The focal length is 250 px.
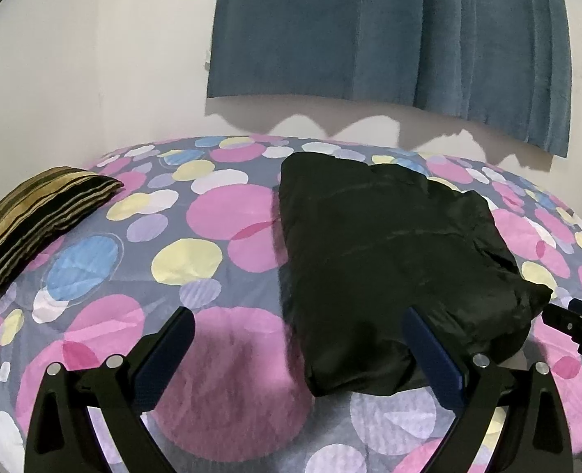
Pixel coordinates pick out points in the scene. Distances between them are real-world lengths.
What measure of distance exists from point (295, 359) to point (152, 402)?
0.167 meters

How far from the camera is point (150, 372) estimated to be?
0.221ft

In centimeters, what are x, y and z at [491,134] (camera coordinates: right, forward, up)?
(80.2, 72.1, 41.2)

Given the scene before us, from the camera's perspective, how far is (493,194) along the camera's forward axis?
514mm

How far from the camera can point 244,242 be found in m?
0.359

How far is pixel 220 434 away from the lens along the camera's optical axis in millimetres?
147

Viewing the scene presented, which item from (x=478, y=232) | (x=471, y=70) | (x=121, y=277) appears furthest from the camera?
(x=471, y=70)

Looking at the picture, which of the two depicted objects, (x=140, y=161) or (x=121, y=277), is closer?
(x=121, y=277)

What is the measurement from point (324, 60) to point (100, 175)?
68.3cm

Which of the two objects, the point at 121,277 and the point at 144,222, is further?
the point at 144,222

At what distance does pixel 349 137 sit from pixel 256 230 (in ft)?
2.063

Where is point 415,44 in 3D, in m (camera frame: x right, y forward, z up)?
(0.381, 0.543, 0.596)

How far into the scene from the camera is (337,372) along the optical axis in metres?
0.151

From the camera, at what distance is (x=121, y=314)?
23.4cm

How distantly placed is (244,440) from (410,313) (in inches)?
6.19

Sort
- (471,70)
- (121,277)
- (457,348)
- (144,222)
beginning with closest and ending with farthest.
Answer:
(457,348), (121,277), (144,222), (471,70)

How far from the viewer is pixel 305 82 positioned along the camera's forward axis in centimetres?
68.9

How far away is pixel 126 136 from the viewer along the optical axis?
0.917 metres

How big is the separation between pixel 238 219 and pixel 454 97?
2.461 ft

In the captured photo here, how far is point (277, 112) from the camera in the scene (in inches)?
33.34

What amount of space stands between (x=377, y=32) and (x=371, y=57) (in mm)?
92

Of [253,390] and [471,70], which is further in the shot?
[471,70]

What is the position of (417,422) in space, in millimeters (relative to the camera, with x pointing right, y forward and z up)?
(105, 150, -156)
